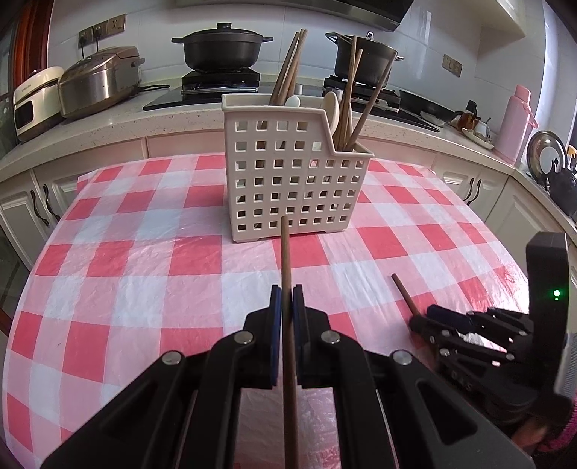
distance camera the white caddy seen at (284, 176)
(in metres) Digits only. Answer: 0.212
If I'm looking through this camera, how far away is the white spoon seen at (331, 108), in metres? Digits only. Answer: 0.226
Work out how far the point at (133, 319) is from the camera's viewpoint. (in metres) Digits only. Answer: 0.168
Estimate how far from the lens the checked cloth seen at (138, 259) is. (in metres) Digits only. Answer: 0.219
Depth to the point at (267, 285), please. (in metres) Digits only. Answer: 0.218
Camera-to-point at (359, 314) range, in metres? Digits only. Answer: 0.203
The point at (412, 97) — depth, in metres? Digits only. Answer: 0.794
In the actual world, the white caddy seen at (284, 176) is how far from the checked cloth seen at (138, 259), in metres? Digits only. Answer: 0.183
